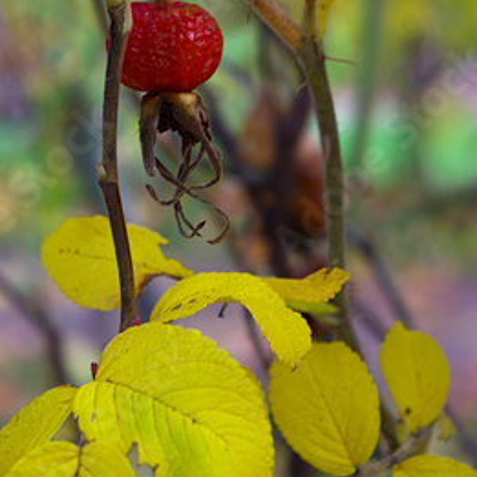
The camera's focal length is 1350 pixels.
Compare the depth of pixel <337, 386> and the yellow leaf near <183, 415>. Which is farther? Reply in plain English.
Between pixel <337, 386> and the yellow leaf near <183, 415>, the greater distance from the camera belongs to pixel <337, 386>.

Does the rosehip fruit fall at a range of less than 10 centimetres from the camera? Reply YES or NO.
NO.

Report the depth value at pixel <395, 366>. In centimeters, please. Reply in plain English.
The depth of pixel <395, 366> is 29.4 centimetres.

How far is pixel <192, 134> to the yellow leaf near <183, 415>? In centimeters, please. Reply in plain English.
The Euclidean distance from pixel <192, 134> to the yellow leaf near <183, 415> measures 6.5 centimetres.

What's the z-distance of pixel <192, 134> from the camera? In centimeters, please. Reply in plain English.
The distance between the lens and pixel <192, 134> is 28.0 centimetres.

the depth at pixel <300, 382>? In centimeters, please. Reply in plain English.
Along the camera's viewing axis, pixel <300, 382> is 28.1 centimetres out.

